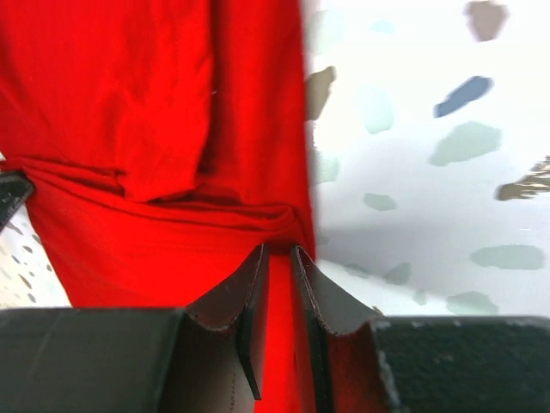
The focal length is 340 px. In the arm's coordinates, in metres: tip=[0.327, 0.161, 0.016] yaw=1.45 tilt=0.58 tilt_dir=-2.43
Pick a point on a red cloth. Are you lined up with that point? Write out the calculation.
Red cloth: pixel (151, 115)
Spot straight below the gripper: (282, 248)
Gap right in the picture ≈ -0.062 m
Gap up in the picture ≈ 0.054 m
Picture right, in the arm's axes = (cos(yaw), sin(yaw)) = (cos(1.45), sin(1.45)) = (0.121, 0.993)
Picture up, in the arm's axes = (-sin(yaw), cos(yaw)) = (-0.993, 0.121)
Move = gap right × picture right + gap up × picture up = -0.062 × (0.121, 0.993) + 0.054 × (-0.993, 0.121) = (-0.061, -0.055) m
Goal = tip + move = (0.327, 0.161) + (-0.061, -0.055) = (0.266, 0.106) m
Length of the move = √((-0.061)² + (-0.055)²) = 0.082 m
Lined up (within 0.02 m)? 0.082 ≥ 0.02, so no
